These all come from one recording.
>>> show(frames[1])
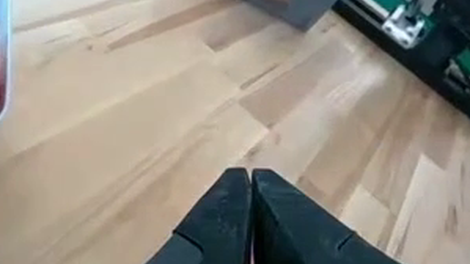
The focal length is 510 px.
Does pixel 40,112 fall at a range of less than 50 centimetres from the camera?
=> yep
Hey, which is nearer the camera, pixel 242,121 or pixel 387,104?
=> pixel 242,121
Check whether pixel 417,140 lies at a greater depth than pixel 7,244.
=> yep
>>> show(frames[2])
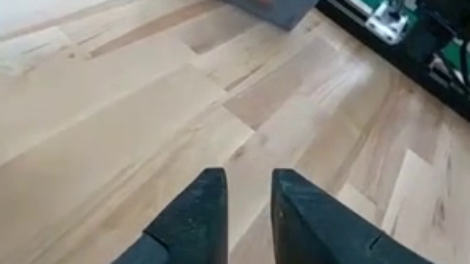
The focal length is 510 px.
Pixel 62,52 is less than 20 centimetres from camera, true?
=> nope
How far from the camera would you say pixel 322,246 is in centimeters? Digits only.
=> 7.3
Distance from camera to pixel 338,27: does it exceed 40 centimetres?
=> yep
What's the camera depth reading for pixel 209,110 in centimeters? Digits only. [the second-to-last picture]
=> 41.9
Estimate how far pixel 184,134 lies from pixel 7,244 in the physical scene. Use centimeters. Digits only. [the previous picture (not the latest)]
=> 16.0
